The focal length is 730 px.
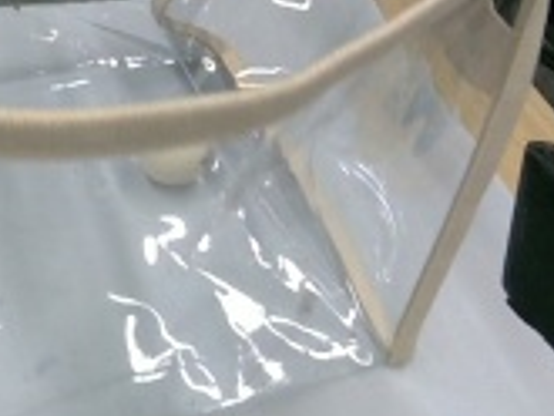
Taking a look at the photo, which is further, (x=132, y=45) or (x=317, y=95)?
(x=132, y=45)

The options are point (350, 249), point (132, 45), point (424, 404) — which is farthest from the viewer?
point (132, 45)

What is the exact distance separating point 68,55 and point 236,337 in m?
0.19

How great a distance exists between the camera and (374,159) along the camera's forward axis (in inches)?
17.00

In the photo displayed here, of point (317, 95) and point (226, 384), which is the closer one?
point (317, 95)

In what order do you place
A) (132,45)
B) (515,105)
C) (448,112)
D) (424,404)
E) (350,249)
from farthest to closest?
(448,112)
(132,45)
(350,249)
(424,404)
(515,105)

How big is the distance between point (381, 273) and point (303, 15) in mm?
194

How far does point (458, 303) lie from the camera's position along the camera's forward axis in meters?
0.39

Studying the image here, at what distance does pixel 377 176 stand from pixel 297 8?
0.14 meters

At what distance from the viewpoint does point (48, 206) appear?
0.35 meters

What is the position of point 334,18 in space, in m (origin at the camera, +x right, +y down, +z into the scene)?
(0.037, -0.127, 0.494)

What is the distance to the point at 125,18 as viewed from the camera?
0.43m

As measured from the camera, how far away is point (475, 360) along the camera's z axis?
37.4 cm

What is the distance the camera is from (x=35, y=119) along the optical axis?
11.2 cm

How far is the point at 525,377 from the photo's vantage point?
0.38 m

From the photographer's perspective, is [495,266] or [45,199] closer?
[45,199]

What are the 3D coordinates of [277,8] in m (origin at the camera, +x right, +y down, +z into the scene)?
(0.000, -0.133, 0.485)

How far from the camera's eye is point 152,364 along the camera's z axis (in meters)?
0.32

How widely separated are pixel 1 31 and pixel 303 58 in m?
0.19

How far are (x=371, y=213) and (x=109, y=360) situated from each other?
0.16m

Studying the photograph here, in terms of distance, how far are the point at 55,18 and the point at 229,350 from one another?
22.3cm

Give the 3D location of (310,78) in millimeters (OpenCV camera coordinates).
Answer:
(6, -25, 140)

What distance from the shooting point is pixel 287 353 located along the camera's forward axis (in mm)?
346
